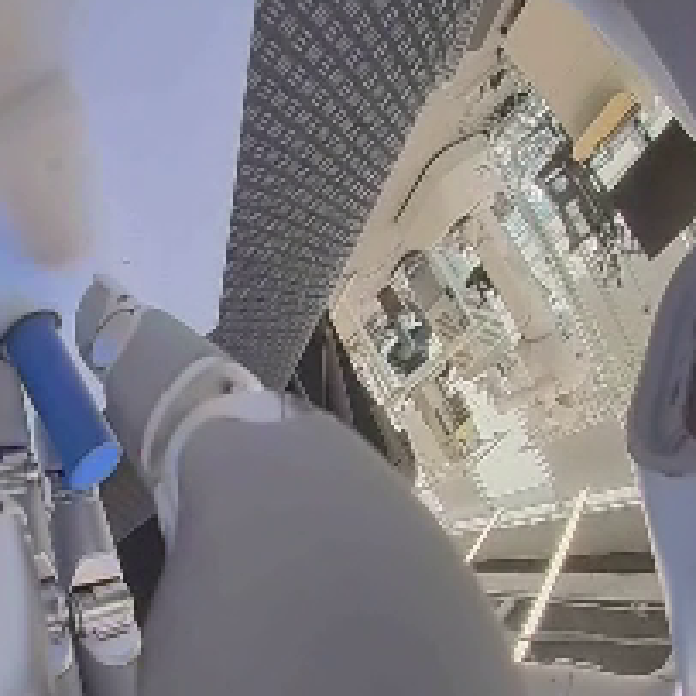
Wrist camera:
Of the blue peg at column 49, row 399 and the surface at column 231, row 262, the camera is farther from the surface at column 231, row 262.
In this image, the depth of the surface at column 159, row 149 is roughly 12 centimetres.
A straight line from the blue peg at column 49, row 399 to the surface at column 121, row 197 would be 5 centimetres long.
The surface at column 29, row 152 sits 8 centimetres from the camera.
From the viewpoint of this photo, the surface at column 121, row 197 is 12 centimetres away.
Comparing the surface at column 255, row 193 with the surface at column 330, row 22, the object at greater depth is the surface at column 255, row 193.
